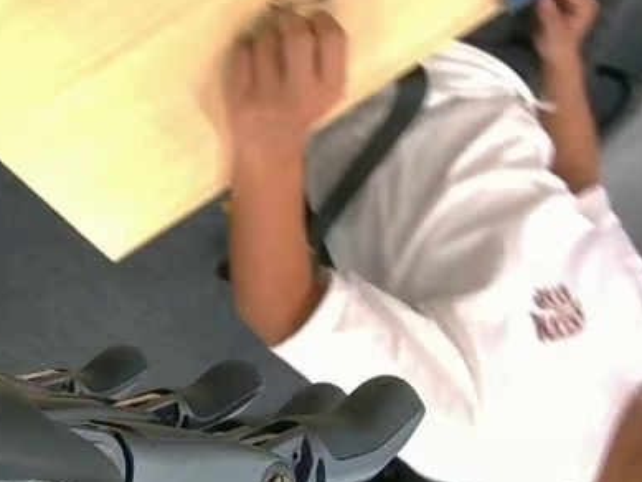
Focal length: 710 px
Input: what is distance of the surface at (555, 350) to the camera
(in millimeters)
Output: 796 mm
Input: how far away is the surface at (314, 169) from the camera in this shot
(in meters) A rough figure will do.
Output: 0.96 m
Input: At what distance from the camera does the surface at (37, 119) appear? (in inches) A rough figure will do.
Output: 19 in
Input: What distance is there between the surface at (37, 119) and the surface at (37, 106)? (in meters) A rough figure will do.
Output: 0.01 m
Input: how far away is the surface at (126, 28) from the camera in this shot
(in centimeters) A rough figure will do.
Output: 47 cm
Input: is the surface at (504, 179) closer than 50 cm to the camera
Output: no
